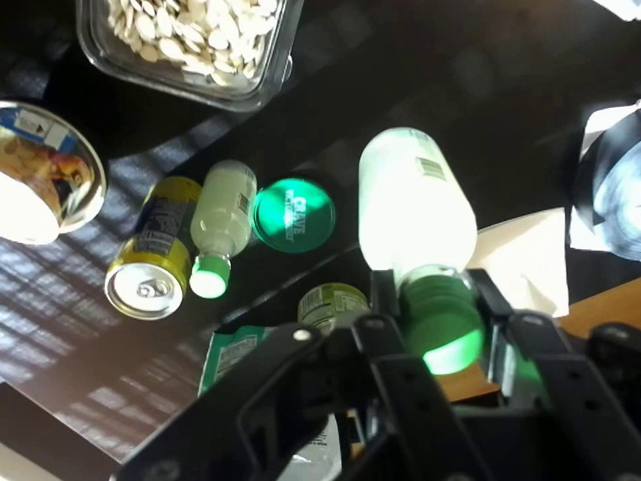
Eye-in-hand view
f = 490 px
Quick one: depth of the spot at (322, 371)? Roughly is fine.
Roughly 0.12 metres.
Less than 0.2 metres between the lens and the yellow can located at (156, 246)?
no
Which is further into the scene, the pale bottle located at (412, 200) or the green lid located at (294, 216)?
That's the green lid.
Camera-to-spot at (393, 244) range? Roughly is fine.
About 0.19 metres from the camera.
